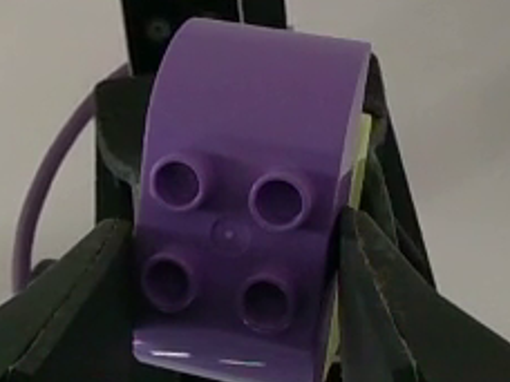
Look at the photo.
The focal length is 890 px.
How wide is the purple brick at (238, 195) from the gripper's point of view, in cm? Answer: Approx. 3.1 cm
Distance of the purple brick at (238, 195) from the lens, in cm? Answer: Approx. 13.5 cm
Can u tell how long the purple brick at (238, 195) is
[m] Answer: Approx. 0.057 m
